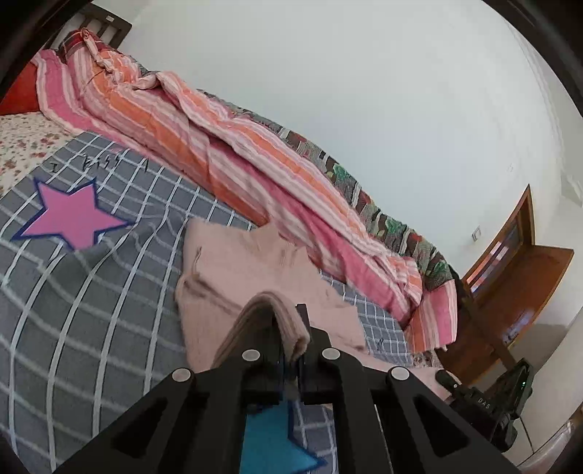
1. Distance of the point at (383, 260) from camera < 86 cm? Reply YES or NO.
YES
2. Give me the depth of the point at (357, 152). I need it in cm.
77 cm
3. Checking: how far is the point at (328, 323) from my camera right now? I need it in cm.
40 cm
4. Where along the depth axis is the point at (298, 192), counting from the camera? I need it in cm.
50 cm
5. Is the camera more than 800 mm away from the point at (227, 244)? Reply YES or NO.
NO
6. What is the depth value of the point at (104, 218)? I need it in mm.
224 mm
